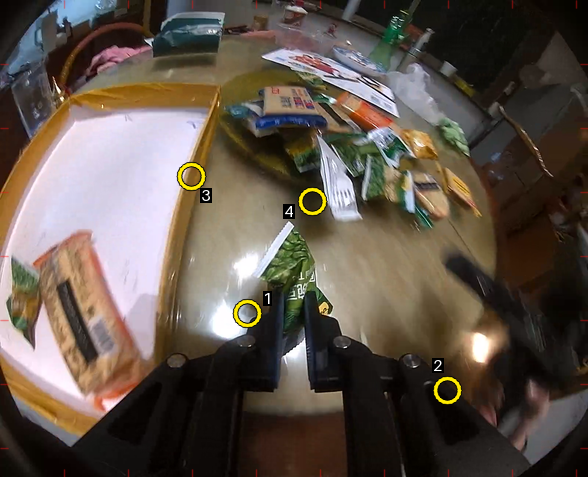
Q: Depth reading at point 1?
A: 175 millimeters
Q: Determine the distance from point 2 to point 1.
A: 154 millimeters
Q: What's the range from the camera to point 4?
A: 245 millimeters
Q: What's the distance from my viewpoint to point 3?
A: 140 millimeters
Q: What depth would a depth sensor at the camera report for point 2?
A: 47 millimeters
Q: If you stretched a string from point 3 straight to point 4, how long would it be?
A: 139 millimeters
